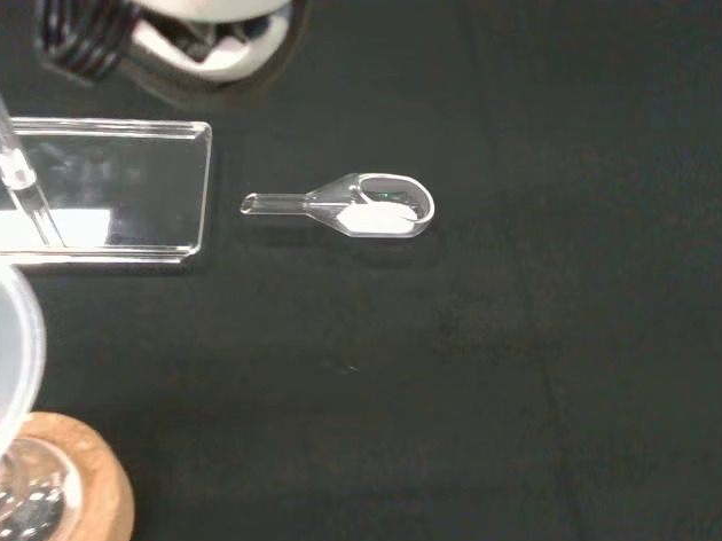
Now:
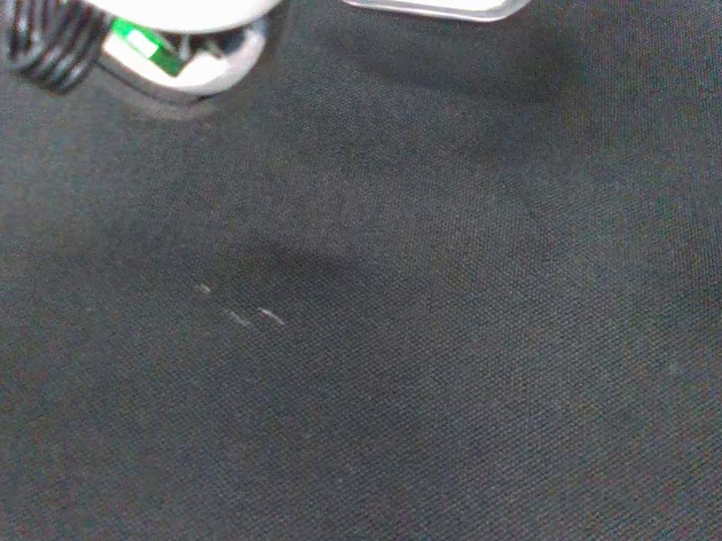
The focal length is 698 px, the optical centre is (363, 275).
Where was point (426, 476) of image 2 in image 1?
[426, 416]
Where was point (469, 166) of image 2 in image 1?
[416, 297]
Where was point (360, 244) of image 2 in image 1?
[381, 335]
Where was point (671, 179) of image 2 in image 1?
[494, 291]
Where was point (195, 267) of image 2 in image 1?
[320, 354]
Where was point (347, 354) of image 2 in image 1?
[387, 378]
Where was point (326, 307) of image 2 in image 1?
[374, 362]
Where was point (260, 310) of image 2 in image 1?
[348, 366]
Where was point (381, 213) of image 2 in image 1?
[386, 321]
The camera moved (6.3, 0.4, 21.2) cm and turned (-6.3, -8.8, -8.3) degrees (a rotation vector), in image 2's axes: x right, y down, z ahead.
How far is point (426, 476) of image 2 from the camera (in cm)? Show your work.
In image 1: (426, 416)
Lens distortion: small
With the camera's turn undone = (426, 416) rotated by (6.3, 8.8, 8.3) degrees = (518, 355)
Parallax in y = 355 - 476 = -121 px
Pixels from centre = 355 - 275 = 80 px
Depth = (focal length * move down - pixels from centre * move ahead) / parallax = (698 * 0.4 - 80 * 21.2) / (-121) = (279.2 - 1696) / (-121) = -1416.8 / (-121) = 11.7 cm
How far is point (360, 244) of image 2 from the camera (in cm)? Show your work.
In image 1: (381, 335)
Lens distortion: small
With the camera's turn undone = (381, 335) rotated by (6.3, 8.8, 8.3) degrees = (486, 268)
Parallax in x = 486 - 360 = 126 px
Pixels from centre = 486 - 363 = 123 px
Depth = (focal length * move right - pixels from centre * move ahead) / parallax = (698 * 6.3 - 123 * 21.2) / 126 = (4397.4 - 2607.6) / 126 = 1789.8 / 126 = 14.2 cm
